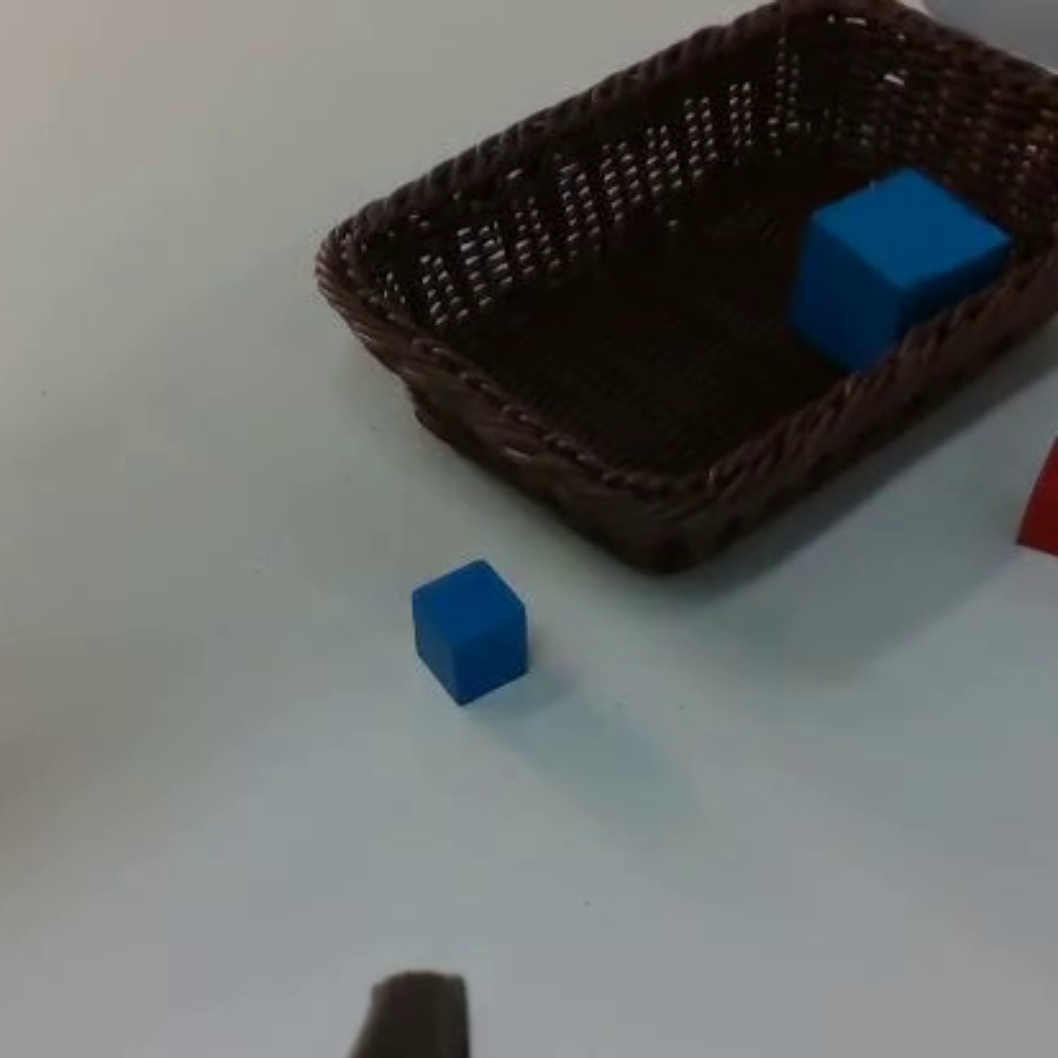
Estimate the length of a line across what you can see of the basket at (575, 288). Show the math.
Real size ≈ 27.9 cm
Edges: (450, 439), (1026, 62)
Apparent size = √((1026 − 450)² + (439 − 62)²) = 688 px
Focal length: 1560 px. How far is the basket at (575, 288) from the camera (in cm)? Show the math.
Distance from the camera = focal length × real size ÷ apparent size = 1560 × 27.9 ÷ 688 = 63.3 cm
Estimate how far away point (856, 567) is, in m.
0.54
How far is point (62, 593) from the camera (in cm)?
54.8
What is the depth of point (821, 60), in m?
0.66
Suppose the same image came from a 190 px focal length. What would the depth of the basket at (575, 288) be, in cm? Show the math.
Distance from the camera = focal length × real size ÷ apparent size = 190 × 27.9 ÷ 688 = 7.7 cm
